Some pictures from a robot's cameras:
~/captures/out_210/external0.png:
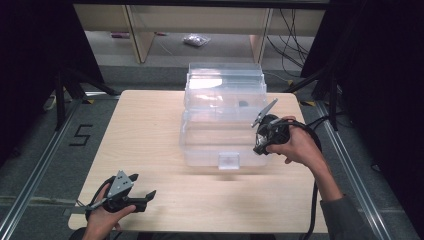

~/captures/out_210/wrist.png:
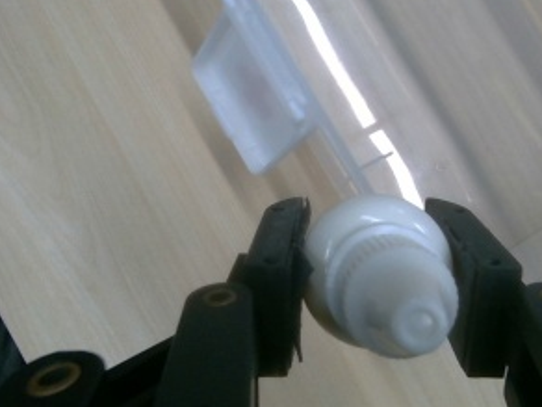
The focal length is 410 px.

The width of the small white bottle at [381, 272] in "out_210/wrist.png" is 28mm.
